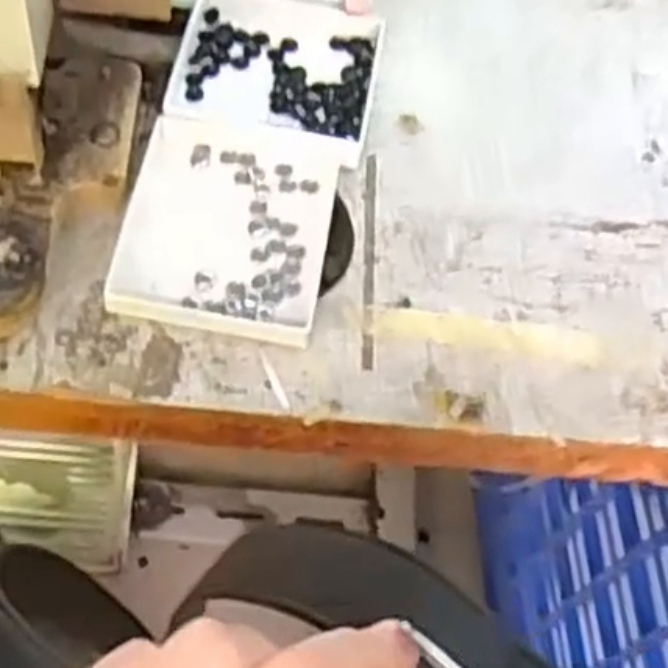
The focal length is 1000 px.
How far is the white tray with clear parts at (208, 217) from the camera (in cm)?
62.4
